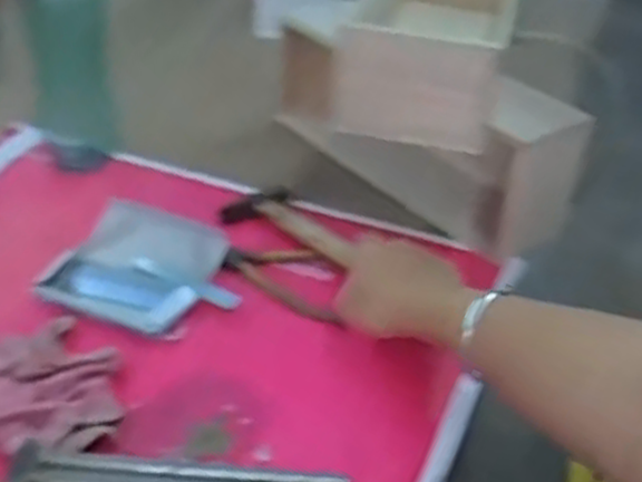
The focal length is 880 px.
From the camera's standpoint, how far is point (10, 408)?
2.003 ft

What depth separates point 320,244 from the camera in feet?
2.543

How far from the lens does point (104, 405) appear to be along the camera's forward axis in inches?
24.09

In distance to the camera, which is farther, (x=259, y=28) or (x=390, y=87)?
(x=259, y=28)

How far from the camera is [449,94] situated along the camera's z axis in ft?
2.209

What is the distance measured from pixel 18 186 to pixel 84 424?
0.363 metres

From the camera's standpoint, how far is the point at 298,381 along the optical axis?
25.98 inches

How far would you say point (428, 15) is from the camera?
3.034ft

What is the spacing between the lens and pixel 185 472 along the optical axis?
546 mm

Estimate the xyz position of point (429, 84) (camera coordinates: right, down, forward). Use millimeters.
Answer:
(83, -120, 673)

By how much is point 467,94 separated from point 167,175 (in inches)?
14.06

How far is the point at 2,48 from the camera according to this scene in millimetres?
823

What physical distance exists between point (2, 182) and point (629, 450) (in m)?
0.678

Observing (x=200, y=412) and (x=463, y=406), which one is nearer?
(x=463, y=406)

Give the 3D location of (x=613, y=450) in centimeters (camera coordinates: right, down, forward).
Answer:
(14.2, 10.1, 42.9)

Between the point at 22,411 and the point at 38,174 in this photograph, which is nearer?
the point at 22,411

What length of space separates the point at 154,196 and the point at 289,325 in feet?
0.816

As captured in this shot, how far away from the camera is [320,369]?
67.4cm

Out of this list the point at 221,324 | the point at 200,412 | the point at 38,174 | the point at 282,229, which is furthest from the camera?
the point at 38,174

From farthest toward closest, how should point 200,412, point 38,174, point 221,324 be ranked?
point 38,174, point 221,324, point 200,412

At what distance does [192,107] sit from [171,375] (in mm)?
434

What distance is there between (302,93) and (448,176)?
8.24 inches

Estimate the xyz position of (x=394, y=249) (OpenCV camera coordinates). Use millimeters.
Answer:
(56, 6, 674)
